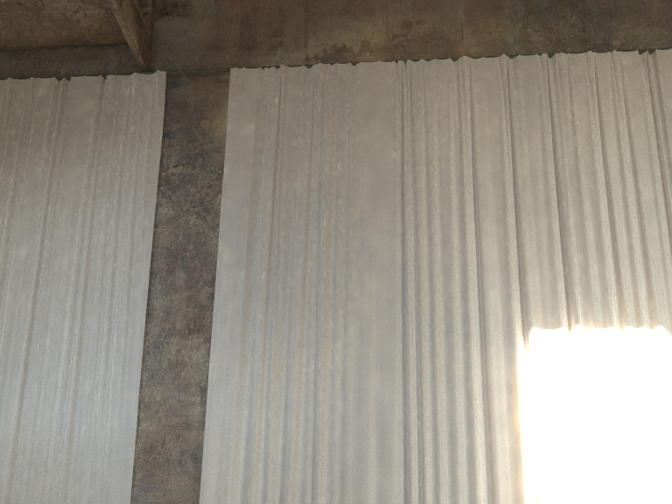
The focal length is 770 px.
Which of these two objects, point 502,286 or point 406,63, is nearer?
point 502,286

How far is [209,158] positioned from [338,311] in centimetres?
316

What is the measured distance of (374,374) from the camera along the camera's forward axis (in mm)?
9775

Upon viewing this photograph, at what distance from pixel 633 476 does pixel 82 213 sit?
815cm

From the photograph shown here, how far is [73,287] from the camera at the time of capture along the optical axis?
34.9ft

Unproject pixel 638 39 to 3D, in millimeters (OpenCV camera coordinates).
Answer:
(4443, -3074, 11892)

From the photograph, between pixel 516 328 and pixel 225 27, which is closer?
pixel 516 328

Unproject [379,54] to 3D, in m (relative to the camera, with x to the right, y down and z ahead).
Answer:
(0.65, -2.93, 12.14)

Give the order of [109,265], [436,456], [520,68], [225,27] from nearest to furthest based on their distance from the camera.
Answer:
[436,456] < [109,265] < [520,68] < [225,27]

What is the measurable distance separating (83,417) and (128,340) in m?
1.17

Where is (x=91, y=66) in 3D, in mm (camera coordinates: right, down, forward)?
(-3799, -2848, 12479)

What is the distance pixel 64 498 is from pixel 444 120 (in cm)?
728

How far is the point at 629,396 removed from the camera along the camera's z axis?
31.0 feet

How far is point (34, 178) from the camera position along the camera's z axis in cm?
1146

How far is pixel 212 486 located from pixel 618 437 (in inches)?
199

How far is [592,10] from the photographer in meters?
12.2

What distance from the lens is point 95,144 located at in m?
11.7

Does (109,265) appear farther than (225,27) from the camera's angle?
No

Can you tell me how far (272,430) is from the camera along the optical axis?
952 cm

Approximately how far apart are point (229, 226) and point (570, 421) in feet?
17.2

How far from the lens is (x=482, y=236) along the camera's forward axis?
413 inches

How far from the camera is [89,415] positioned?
32.2 feet

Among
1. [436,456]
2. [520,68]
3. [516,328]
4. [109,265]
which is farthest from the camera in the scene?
[520,68]
